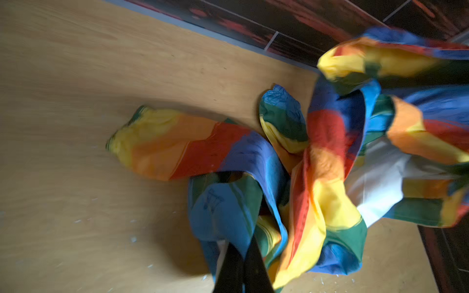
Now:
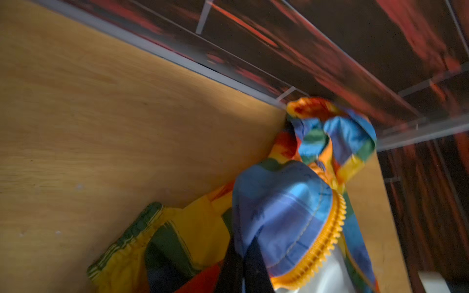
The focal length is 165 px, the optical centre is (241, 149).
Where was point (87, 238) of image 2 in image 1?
[115, 152]
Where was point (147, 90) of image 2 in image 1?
[143, 44]
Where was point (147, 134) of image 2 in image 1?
[148, 79]
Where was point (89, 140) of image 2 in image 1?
[103, 84]
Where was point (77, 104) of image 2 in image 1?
[89, 57]
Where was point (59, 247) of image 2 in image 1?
[97, 156]
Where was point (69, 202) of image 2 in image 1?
[98, 127]
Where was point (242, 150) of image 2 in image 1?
[233, 91]
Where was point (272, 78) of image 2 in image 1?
[254, 24]
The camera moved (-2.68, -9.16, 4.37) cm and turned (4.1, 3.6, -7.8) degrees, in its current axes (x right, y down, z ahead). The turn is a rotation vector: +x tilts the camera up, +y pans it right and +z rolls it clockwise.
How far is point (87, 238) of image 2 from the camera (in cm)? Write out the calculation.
Match in image 1: (115, 152)
Lens distortion: small, but non-square pixels can throw off triangulation
Estimated depth ≈ 17.0 cm
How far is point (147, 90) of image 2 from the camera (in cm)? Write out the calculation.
Match in image 1: (143, 44)
Lens distortion: small, but non-square pixels can throw off triangulation
Estimated depth ≈ 24.4 cm
